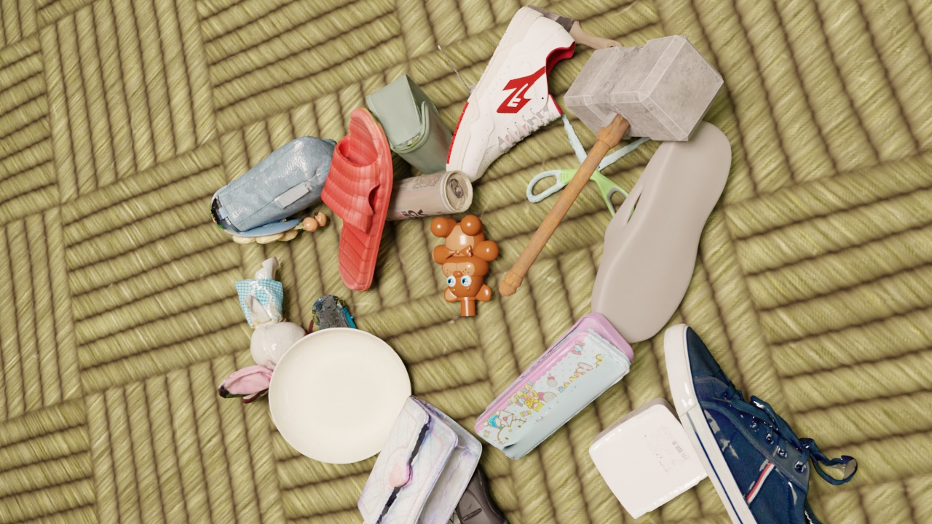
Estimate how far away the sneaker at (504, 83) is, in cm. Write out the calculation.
Opposite edges: (558, 15), (475, 180)
Real span parallel to the image plane ≈ 23.6 cm
Apparent span = sqrt((558 - 475)^2 + (180 - 15)^2) = 185 px
Focal length ≈ 670 px
Depth = focal length * real span / apparent span = 670 * 23.6 / 185 = 85.5 cm
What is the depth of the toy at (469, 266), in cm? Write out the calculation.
Opposite edges: (465, 215), (472, 316)
Real span parallel to the image plane ≈ 13.0 cm
Apparent span = sqrt((472 - 465)^2 + (316 - 215)^2) = 101 px
Depth = focal length * real span / apparent span = 670 * 13.0 / 101 = 86.2 cm
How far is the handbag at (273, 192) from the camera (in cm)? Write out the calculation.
Opposite edges: (217, 224), (335, 142)
Real span parallel to the image plane ≈ 20.0 cm
Apparent span = sqrt((335 - 217)^2 + (224 - 142)^2) = 144 px
Depth = focal length * real span / apparent span = 670 * 20.0 / 144 = 93.1 cm
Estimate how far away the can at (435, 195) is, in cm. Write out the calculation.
Opposite edges: (390, 199), (472, 190)
Real span parallel to the image plane ≈ 10.8 cm
Apparent span = sqrt((472 - 390)^2 + (199 - 190)^2) = 82 px
Depth = focal length * real span / apparent span = 670 * 10.8 / 82 = 88.2 cm
